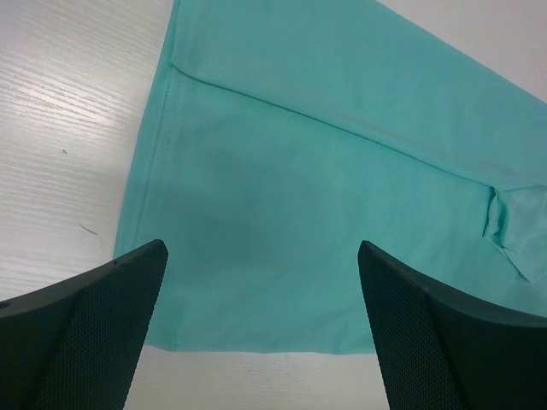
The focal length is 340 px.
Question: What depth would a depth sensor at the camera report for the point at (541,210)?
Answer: 41.2 cm or so.

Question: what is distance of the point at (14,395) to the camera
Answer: Roughly 6.6 cm from the viewpoint.

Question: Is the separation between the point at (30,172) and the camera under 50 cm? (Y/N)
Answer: Y

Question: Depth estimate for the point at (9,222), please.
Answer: 22.5 cm, roughly.

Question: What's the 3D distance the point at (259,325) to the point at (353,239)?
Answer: They're about 12.2 cm apart.

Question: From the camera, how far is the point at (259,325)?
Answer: The camera is 31.3 cm from the point at (259,325).

